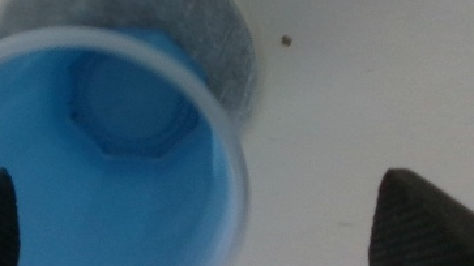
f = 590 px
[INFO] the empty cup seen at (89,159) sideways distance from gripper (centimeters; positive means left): +3
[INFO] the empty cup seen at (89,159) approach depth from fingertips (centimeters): 7
